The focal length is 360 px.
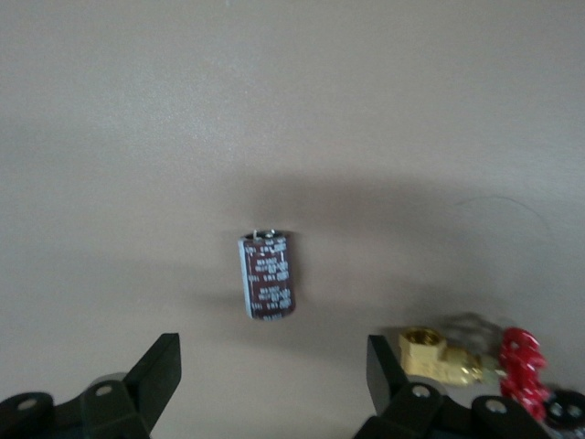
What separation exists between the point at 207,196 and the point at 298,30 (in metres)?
0.110

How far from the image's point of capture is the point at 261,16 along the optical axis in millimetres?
201

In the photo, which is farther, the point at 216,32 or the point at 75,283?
the point at 75,283

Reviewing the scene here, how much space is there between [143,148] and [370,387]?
18.1 centimetres

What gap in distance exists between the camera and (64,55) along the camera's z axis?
207mm

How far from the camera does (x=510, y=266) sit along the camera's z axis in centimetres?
21.9

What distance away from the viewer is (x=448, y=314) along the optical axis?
22.5 centimetres

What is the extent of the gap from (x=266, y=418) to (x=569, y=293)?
21.3 centimetres

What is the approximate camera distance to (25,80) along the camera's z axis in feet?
0.689

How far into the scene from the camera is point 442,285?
0.730 feet

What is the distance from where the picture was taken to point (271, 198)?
0.714ft

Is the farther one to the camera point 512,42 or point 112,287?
point 112,287

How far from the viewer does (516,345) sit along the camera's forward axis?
0.659ft

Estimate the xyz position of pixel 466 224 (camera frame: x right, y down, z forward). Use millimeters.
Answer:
(105, 1, 216)

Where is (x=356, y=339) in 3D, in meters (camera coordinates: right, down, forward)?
(0.040, 0.076, 0.230)

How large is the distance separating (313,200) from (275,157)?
1.37 inches

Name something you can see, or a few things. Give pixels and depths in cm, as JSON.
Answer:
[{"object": "electrolytic capacitor", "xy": [267, 273], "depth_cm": 19.9}]
